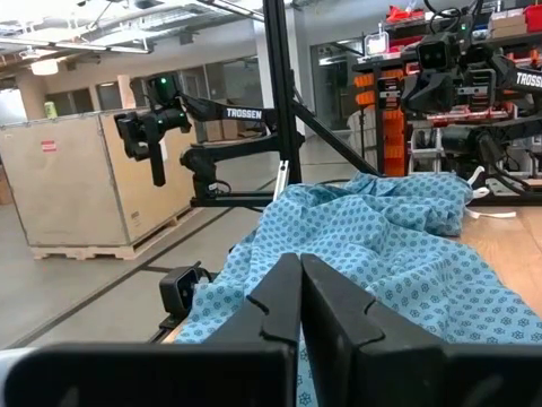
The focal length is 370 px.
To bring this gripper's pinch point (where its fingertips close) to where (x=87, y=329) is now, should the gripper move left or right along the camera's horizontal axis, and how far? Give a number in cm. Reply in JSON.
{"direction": "left", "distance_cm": 100.6}

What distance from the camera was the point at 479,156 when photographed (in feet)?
2.238

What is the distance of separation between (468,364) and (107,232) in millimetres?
3035

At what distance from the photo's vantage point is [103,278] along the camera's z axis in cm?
256.6

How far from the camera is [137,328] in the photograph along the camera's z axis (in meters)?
1.903

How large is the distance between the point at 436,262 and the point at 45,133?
2948mm

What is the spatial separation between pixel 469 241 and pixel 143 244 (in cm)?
280.7

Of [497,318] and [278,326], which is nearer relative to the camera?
[278,326]

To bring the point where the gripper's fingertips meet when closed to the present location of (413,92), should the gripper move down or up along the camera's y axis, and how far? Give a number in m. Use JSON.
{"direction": "up", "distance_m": 0.195}

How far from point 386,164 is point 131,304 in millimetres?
1900

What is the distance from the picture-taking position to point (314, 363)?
8.6cm

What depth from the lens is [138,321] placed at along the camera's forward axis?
6.484 feet

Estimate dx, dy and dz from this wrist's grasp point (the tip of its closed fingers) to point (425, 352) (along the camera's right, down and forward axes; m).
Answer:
(0.009, -0.003, -0.070)

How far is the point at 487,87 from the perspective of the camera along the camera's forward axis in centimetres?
55.1

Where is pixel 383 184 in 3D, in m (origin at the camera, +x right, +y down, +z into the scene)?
(0.208, -0.034, 0.684)

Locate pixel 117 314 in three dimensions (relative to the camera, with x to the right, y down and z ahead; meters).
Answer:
(-0.879, 0.639, 2.067)

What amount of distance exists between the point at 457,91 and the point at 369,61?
6.674 ft

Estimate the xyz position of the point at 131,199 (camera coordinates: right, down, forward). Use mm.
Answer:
(-1076, -30, 2795)

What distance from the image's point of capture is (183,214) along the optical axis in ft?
12.021

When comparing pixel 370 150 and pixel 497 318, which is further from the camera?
pixel 370 150

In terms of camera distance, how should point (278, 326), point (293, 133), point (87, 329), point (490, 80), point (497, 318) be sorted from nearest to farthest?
1. point (278, 326)
2. point (497, 318)
3. point (490, 80)
4. point (293, 133)
5. point (87, 329)

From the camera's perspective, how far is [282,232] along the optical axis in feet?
1.982

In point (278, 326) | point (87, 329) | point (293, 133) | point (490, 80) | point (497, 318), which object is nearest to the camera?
point (278, 326)

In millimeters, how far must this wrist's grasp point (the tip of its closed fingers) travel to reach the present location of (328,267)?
16

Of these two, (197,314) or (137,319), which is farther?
(137,319)

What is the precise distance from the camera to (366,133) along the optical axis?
265.7 centimetres

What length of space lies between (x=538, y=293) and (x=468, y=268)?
0.249 feet
